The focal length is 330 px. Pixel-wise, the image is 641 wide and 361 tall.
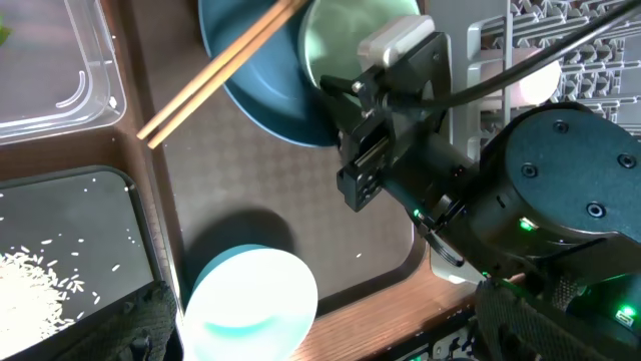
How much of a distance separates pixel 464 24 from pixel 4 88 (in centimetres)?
40.4

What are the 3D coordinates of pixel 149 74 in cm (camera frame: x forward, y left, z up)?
(26.0, 14.0, 8.6)

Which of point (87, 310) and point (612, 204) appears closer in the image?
point (612, 204)

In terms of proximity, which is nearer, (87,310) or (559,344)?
(559,344)

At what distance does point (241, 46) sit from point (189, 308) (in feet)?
0.691

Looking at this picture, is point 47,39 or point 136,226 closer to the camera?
point 47,39

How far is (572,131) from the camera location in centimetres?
13.6

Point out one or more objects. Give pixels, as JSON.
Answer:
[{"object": "clear rectangular plastic tub", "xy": [50, 90]}]

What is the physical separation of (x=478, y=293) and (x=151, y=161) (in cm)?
26.1

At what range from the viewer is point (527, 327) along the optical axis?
0.070 metres

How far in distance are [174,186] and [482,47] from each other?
13.52 inches

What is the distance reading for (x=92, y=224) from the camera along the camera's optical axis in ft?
0.846

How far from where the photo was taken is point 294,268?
314 millimetres

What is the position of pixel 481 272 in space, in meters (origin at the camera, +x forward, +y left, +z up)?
(0.206, -0.101, -0.058)

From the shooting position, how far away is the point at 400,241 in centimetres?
42.0

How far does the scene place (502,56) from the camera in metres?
0.323

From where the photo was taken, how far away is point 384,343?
17.21 inches

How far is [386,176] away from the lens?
0.232m
